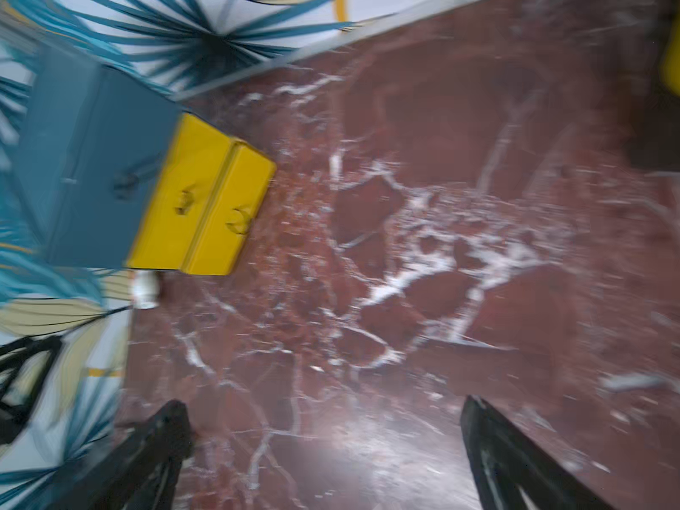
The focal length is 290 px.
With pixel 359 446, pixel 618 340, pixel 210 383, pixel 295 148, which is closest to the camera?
pixel 618 340

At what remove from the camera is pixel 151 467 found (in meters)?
0.075

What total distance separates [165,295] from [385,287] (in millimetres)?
434

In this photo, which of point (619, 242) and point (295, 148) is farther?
point (295, 148)

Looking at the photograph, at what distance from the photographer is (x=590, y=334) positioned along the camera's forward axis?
24.9 centimetres

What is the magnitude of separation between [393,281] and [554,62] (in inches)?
9.71

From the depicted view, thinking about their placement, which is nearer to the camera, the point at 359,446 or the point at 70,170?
the point at 70,170

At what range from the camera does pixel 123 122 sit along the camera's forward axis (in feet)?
0.824

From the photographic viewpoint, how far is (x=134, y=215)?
0.298 m

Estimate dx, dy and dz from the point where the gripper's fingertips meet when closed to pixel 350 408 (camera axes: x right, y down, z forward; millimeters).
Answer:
(16, 117, 242)

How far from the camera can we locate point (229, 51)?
1.542ft

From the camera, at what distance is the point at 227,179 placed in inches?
14.55

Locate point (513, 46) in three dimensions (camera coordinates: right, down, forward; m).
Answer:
(0.172, -0.194, 0.293)

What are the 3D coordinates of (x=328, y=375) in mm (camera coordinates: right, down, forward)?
(-15, 138, 355)

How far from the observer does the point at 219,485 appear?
421 millimetres

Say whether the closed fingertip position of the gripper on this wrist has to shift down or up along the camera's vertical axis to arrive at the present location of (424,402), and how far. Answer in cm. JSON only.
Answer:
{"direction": "down", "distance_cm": 9.2}

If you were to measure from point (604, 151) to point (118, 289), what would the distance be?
84.0cm

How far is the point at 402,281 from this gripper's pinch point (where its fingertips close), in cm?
24.0

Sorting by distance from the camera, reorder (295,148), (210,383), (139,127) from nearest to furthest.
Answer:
(139,127) → (295,148) → (210,383)

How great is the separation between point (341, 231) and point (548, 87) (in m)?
0.243

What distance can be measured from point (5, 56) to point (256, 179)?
19.78 inches

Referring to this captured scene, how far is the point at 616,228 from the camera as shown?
0.809ft

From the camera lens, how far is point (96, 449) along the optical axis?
0.604m

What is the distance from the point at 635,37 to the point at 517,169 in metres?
0.126

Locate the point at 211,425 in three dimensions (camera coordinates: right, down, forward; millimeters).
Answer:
(-202, 248, 440)

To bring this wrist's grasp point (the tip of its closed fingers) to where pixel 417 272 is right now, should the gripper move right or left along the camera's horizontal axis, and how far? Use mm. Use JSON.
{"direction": "right", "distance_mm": 88}

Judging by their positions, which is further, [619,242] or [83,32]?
[83,32]
